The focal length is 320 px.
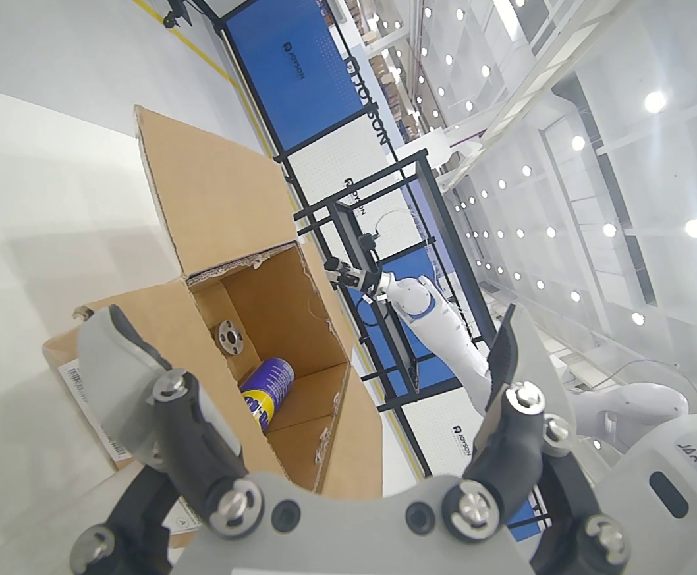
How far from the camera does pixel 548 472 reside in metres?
0.075

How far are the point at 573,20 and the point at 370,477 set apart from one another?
4.898 metres

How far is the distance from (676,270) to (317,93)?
16.135 feet

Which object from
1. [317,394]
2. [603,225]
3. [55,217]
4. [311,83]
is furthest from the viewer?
[603,225]

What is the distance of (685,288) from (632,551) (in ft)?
17.422

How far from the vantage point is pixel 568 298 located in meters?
5.639

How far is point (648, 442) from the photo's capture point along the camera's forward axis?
1.341 ft

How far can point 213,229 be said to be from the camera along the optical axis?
0.868 ft

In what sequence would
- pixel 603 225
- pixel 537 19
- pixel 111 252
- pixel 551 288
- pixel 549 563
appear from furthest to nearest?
pixel 551 288
pixel 603 225
pixel 537 19
pixel 111 252
pixel 549 563

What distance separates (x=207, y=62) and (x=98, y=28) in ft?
4.358

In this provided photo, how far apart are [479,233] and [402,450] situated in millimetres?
4815

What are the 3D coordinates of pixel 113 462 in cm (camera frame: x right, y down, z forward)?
(-21.7, 16.1, 27.8)

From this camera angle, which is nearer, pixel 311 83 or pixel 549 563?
pixel 549 563

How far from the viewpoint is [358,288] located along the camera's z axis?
0.774 meters

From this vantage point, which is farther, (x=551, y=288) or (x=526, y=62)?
(x=551, y=288)

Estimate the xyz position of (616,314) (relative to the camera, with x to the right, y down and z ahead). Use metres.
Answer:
(4.288, 0.426, 4.777)

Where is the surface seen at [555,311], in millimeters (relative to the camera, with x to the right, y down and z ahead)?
(4042, 473, 5967)

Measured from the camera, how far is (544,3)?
3523 mm

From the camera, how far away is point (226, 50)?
127.21 inches

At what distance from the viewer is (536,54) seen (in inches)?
155.55

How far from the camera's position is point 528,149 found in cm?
505.8

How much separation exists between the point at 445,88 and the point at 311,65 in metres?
3.623

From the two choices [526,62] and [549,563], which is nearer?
[549,563]
